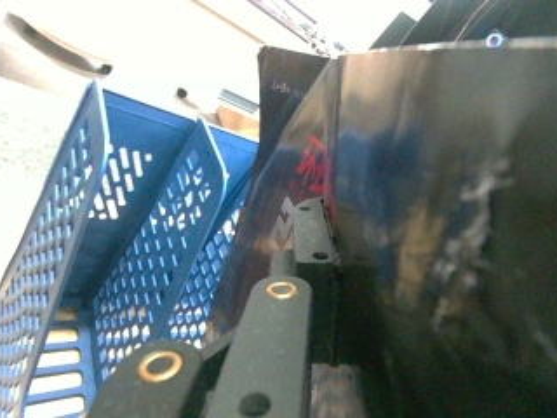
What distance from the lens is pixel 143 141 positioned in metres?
0.31

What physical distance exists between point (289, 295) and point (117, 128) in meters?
0.27

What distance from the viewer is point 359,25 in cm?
214.0

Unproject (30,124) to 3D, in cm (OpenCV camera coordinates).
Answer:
(-92.6, -31.6, 144.3)

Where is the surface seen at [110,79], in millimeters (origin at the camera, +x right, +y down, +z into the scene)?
(-855, -662, 1955)

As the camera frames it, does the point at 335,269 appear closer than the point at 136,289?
Yes

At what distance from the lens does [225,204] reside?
407 millimetres

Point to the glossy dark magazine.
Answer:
[467,253]

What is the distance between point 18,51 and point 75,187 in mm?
1868

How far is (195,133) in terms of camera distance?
0.31 metres

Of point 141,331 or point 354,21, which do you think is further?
point 354,21

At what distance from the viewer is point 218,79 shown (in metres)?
1.71

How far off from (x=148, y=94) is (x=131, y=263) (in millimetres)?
1965

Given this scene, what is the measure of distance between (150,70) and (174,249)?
1.48 meters

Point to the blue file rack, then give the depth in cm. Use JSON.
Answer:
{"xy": [141, 262], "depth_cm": 35.1}

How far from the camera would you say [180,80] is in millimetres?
1658

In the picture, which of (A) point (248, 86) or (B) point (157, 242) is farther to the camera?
(A) point (248, 86)

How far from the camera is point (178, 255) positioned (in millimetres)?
307

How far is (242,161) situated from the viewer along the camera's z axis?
37.5cm
